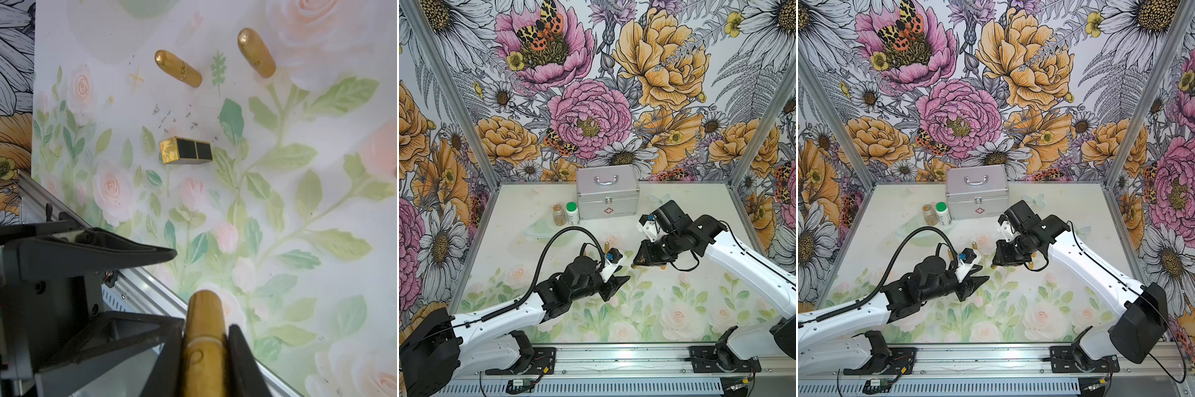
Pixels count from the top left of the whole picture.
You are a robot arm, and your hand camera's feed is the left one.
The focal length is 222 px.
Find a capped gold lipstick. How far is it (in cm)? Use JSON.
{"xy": [204, 309], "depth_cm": 10.3}
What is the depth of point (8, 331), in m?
0.122
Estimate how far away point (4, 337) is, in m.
0.127
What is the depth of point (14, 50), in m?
0.488
